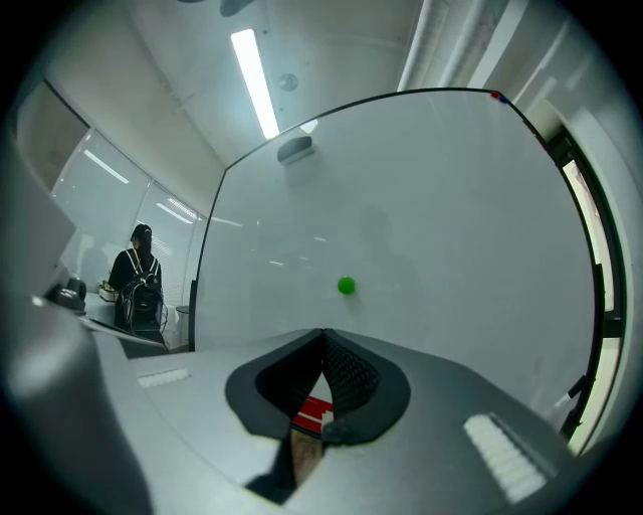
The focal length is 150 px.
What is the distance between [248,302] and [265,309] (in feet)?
0.22

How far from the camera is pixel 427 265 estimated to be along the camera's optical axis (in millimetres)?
213

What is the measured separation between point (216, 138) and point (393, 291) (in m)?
3.21

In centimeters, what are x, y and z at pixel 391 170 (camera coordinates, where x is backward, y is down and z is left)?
(-27.1, -17.0, -13.7)

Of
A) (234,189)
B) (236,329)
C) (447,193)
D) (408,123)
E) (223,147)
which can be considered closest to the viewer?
(447,193)

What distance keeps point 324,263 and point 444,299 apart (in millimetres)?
215

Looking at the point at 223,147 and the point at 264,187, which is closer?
the point at 264,187

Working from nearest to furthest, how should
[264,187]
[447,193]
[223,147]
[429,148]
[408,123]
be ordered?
1. [447,193]
2. [429,148]
3. [408,123]
4. [264,187]
5. [223,147]

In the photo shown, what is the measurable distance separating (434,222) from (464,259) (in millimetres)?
76

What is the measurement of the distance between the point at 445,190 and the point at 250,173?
0.60 m

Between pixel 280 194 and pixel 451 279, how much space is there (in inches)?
16.69

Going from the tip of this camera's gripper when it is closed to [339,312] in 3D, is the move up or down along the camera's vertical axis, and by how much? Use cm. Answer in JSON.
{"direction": "down", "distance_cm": 4.9}

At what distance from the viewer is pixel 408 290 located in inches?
8.58

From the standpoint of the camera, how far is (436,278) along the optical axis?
0.664 feet

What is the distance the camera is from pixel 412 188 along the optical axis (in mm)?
246

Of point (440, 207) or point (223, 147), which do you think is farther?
point (223, 147)

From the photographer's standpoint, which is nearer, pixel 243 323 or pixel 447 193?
pixel 447 193

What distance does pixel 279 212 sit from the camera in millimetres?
377

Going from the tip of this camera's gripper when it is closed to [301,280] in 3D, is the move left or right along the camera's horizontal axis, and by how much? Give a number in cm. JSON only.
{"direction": "left", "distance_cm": 3.7}

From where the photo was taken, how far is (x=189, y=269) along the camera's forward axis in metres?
2.11

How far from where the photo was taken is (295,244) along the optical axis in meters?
0.33

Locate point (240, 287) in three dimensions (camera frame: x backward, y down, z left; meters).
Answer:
(-0.384, 0.090, 0.229)

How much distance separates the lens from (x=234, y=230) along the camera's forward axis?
0.46 m

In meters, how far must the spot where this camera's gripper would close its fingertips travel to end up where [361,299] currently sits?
0.16

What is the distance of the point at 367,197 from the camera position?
11.07 inches

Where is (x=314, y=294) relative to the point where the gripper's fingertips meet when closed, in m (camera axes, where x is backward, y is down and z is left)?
(-0.179, 0.023, 0.010)

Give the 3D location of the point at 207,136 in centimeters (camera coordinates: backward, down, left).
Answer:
(-179.4, -198.9, 195.6)
